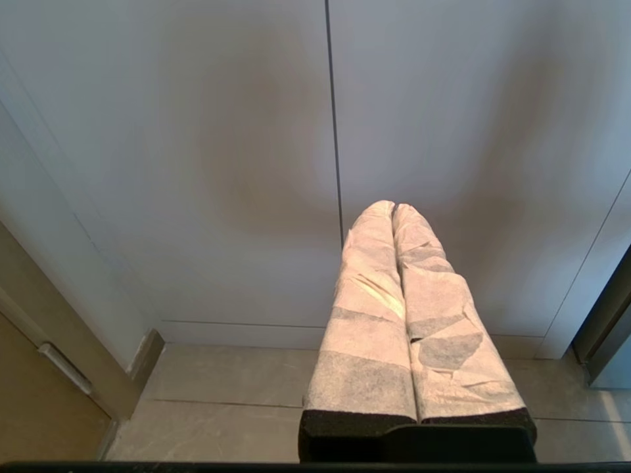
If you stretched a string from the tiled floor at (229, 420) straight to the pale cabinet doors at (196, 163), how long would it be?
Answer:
24.8 inches
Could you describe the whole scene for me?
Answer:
A gripper with its tape-wrapped fingers held together points toward a pair of smooth, pale panels that look like cabinet doors. Below them is a grey tiled floor, with part of a brown wooden door or panel at the lower left. Soft shadows fall across the pale surface.
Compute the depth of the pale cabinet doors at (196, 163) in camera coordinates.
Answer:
28.5 inches
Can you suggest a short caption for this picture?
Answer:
Gripper facing pale panels
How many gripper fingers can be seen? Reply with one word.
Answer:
Two
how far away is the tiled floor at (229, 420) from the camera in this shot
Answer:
40.2 inches
